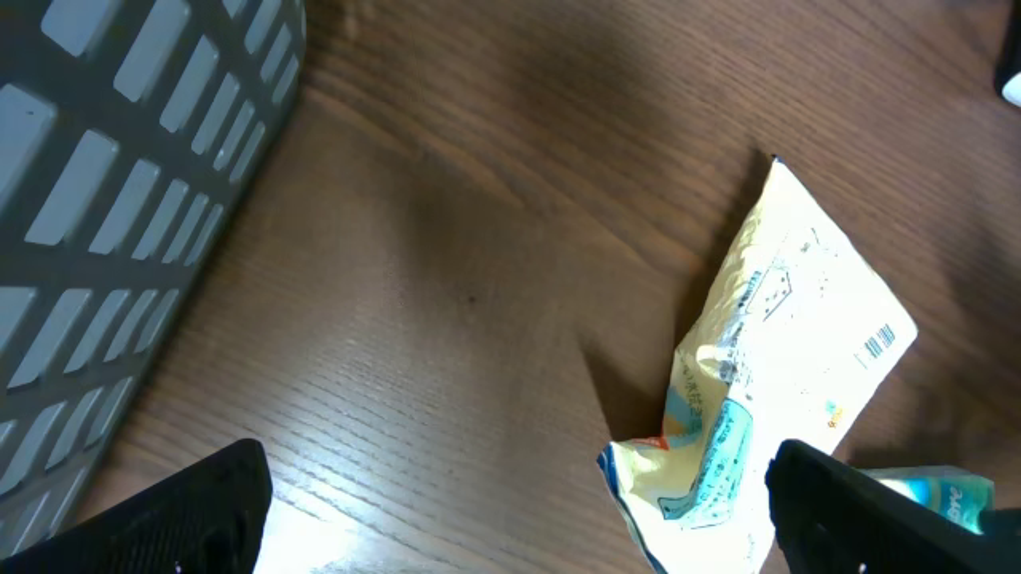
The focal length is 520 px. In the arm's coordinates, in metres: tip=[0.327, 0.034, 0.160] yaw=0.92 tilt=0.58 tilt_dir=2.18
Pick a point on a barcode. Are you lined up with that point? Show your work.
Barcode: pixel (881, 342)
Spot straight below the gripper: (445, 384)
Gap right in the image ~ 0.221 m
Gap up in the image ~ 0.022 m
Image right, in the arm's axes = (cos(yaw), sin(yaw)) = (cos(0.92), sin(0.92)) = (0.606, 0.796)
Image up, in the arm's axes = (-sin(yaw), cos(yaw)) = (-0.796, 0.606)
Move = gap right * image right + gap up * image up = 0.221 * (0.606, 0.796) + 0.022 * (-0.796, 0.606) = (0.116, 0.189) m
Goal = tip + move = (0.327, 0.034) + (0.116, 0.189) = (0.443, 0.223) m
Distance to move = sqrt(0.116**2 + 0.189**2) = 0.222 m
Lined up (within 0.02 m)? 0.222 >= 0.02, so no
